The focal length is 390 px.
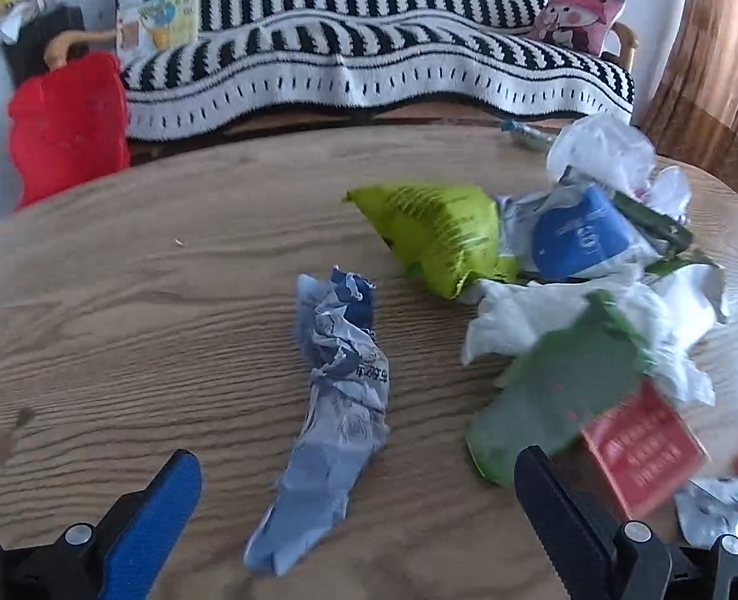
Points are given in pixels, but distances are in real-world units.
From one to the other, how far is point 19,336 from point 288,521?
0.223m

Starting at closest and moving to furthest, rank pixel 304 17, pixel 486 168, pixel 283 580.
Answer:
pixel 283 580
pixel 486 168
pixel 304 17

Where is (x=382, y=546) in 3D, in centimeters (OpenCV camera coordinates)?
(0.6, 8.8, 12.2)

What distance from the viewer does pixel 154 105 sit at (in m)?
0.722

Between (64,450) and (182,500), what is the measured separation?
0.110 meters

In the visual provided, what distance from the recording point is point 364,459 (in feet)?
0.428

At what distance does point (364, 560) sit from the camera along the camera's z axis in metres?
0.118

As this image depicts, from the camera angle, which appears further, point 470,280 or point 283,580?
point 470,280

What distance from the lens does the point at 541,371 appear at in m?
0.121

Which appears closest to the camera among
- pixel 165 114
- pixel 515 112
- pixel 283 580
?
pixel 283 580

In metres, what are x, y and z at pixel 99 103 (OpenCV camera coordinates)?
(-0.571, -0.450, 0.626)

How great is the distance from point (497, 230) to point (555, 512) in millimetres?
144

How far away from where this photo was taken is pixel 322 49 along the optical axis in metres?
0.752

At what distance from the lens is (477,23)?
111.8cm

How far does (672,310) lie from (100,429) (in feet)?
0.985

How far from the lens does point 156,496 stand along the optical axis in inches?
2.95

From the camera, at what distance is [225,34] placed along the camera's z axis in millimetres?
812

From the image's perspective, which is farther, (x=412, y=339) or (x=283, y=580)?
(x=412, y=339)

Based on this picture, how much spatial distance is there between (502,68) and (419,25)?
246 mm

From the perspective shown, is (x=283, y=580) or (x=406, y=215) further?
(x=406, y=215)

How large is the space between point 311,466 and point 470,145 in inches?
13.22

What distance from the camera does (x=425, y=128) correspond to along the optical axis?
380mm

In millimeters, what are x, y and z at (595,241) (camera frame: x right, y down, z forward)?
(124, -35, 188)
